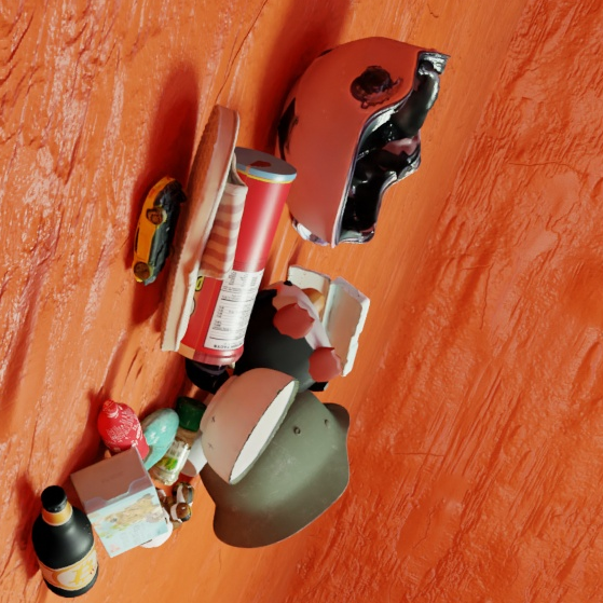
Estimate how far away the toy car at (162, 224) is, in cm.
88.9
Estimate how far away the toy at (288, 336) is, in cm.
133.6
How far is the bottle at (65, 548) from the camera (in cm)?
96.8
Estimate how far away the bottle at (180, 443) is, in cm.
124.3
